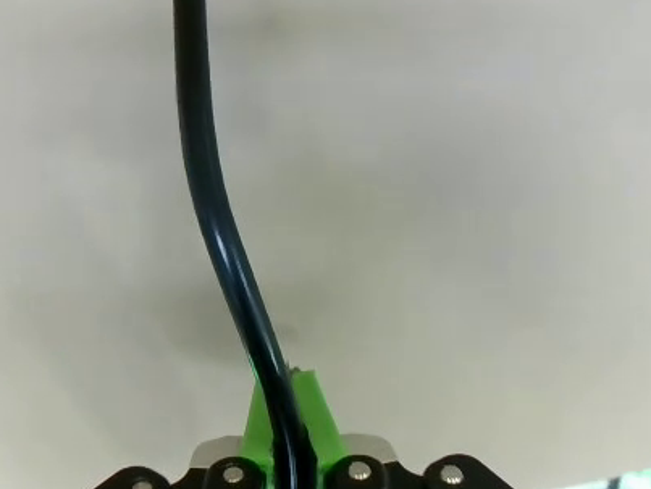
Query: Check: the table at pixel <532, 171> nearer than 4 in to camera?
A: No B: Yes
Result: A
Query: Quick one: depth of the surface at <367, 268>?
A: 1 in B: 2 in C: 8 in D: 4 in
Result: C
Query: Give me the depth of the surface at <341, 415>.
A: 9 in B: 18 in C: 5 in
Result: A
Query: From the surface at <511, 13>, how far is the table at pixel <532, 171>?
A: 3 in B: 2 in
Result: B
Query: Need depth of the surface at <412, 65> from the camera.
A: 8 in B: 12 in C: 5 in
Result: A
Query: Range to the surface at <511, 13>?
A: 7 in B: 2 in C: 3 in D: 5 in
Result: A
